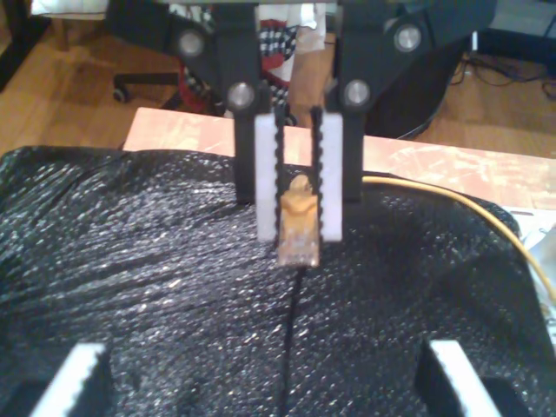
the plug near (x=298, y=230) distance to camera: 0.5 feet.
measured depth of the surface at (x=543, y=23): 6.8 feet.
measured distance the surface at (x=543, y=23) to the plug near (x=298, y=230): 7.5 feet.
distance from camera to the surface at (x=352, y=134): 0.5 feet.
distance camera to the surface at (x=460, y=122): 6.2 feet.
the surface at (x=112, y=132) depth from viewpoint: 5.6 feet.
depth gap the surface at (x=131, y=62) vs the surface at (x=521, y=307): 4.8 feet.
